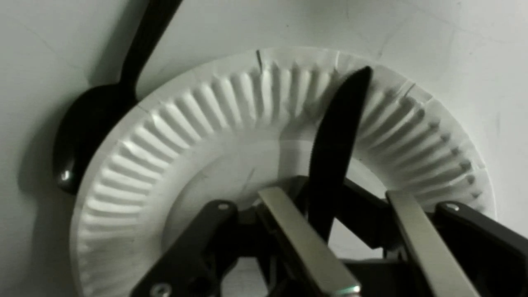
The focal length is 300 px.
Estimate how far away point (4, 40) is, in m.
0.146
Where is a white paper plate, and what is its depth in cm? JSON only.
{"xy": [123, 185], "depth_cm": 14.7}
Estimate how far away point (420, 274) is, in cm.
7.8
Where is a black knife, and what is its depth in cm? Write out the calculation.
Position in the image: (340, 119)
Endpoints: (313, 145), (351, 155)
Span in the image = √((351 − 313)² + (155 − 145)²) = 39 px
Real span ≈ 1.8 cm
Distance = focal length × real span ÷ span in the image = 300 × 1.8 ÷ 39 = 13.8 cm
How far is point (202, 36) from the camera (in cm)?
14.7
